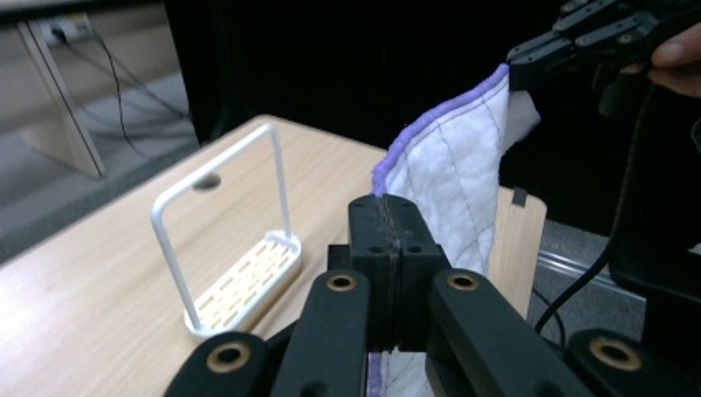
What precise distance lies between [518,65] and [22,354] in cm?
52.4

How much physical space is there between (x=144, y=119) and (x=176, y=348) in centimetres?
209.1

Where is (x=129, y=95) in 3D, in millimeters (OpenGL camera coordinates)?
(-1428, 670, -2303)

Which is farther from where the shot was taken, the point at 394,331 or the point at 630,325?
the point at 630,325

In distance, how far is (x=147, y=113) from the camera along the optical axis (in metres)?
2.146

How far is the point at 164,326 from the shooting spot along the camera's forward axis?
15.54 inches

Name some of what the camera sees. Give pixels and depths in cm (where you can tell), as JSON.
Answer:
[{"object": "rack", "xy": [235, 248], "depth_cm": 49.0}, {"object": "cloth", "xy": [458, 166]}]

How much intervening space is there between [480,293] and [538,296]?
1.344 meters

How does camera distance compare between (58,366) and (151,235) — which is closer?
(58,366)

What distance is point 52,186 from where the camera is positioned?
5.229 feet

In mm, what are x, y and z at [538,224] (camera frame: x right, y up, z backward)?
(289, -39, -552)

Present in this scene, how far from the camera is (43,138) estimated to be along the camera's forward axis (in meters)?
1.702

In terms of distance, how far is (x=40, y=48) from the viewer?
127.2 centimetres

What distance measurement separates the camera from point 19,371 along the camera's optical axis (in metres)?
0.352

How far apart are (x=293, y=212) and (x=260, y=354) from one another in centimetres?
50.3

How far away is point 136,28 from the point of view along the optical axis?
1585mm

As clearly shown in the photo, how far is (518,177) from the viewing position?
1.300 meters

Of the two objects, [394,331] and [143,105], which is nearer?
[394,331]
